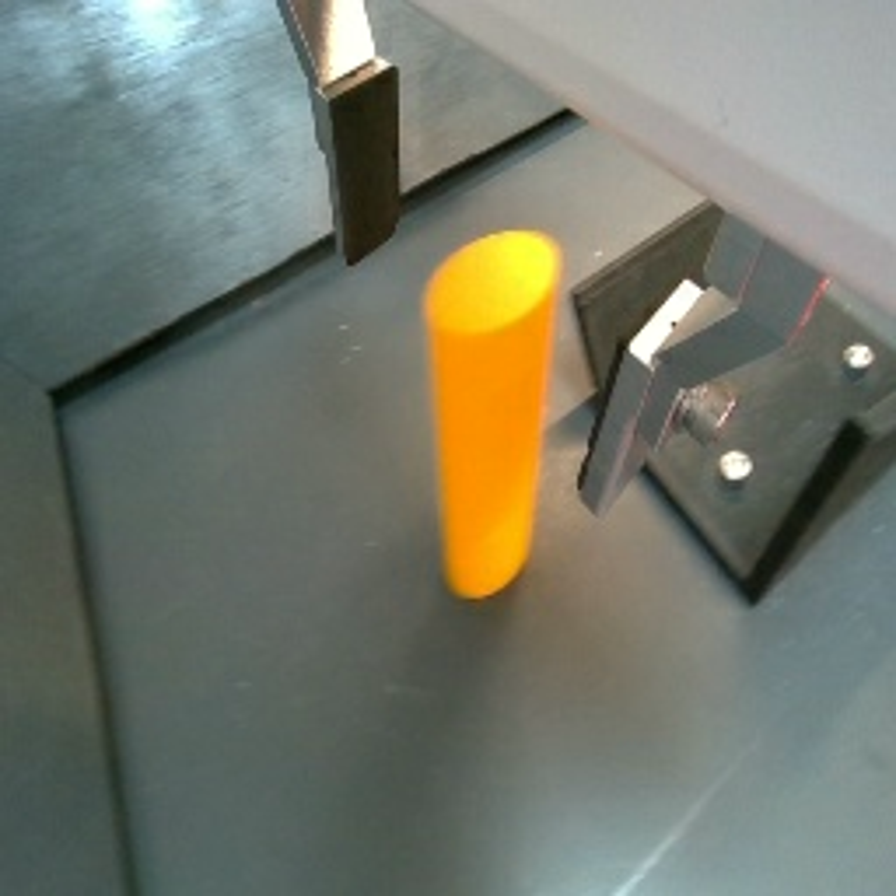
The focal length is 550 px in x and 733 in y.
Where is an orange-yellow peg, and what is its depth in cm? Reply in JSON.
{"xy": [491, 306], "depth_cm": 12.6}
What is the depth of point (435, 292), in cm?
12.9
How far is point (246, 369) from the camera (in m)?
0.26
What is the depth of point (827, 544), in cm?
20.3
